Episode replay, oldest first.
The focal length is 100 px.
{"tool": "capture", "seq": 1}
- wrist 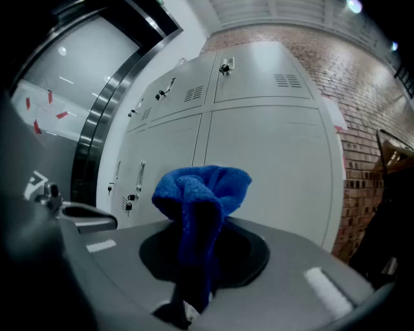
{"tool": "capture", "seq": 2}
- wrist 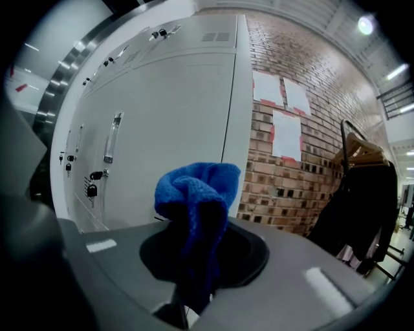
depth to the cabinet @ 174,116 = 131 mm
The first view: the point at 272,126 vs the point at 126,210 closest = the point at 272,126
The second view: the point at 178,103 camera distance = 131 mm
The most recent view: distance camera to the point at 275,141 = 499 mm
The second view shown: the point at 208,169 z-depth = 101 mm
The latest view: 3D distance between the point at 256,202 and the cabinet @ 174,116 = 574 mm
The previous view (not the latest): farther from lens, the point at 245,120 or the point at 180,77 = the point at 180,77
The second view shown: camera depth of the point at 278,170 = 492 mm
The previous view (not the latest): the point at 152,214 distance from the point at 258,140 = 340 mm
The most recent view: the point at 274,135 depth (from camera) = 501 mm
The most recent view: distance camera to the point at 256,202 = 503 mm
